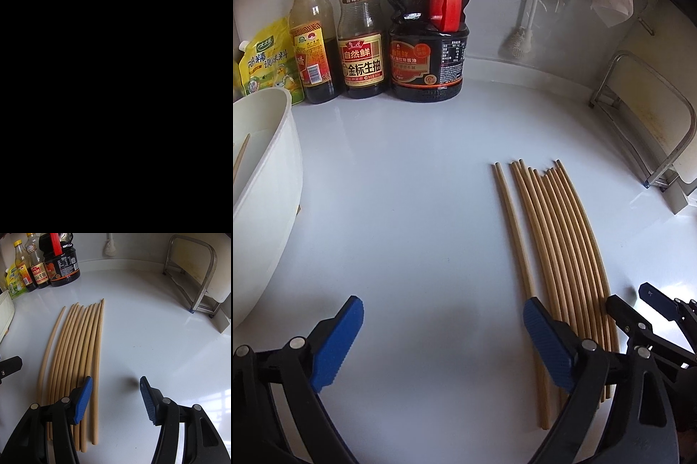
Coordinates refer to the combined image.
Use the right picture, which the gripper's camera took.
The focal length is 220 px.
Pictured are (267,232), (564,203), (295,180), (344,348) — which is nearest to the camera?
(344,348)

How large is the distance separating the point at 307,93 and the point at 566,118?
0.41 m

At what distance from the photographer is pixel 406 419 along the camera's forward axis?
0.10 m

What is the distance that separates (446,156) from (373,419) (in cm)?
23.2

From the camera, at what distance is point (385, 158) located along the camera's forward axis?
194mm

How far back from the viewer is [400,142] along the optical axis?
0.680 ft

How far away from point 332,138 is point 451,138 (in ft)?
0.45

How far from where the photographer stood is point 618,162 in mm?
270

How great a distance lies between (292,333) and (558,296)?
205mm

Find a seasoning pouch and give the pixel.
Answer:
(265, 64)

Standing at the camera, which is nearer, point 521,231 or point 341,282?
point 341,282

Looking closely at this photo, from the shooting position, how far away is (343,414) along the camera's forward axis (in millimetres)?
92

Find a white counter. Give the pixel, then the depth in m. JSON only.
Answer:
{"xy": [408, 214], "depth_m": 0.170}

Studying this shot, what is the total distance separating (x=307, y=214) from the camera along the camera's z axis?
0.15 m

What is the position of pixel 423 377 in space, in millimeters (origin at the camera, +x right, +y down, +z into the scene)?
(-25, 95, 118)

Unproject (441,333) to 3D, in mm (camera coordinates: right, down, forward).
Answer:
(-14, 67, 134)

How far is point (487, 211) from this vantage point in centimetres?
18.3

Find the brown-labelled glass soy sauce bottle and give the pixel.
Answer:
(361, 53)

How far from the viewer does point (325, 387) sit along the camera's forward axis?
0.10 meters

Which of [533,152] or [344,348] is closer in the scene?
[344,348]
